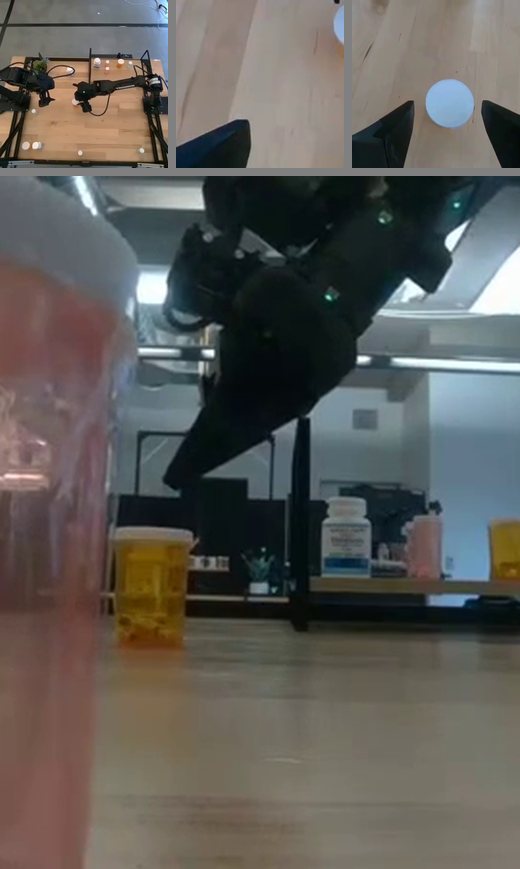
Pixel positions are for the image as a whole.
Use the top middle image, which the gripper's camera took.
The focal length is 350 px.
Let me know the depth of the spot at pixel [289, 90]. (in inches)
Roughly 14in
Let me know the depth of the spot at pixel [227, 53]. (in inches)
Roughly 15in
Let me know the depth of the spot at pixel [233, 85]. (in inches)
Roughly 15in
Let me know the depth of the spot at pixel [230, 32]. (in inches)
Roughly 16in
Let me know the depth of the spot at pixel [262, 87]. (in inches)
Roughly 15in
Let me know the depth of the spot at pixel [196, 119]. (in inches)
Roughly 15in
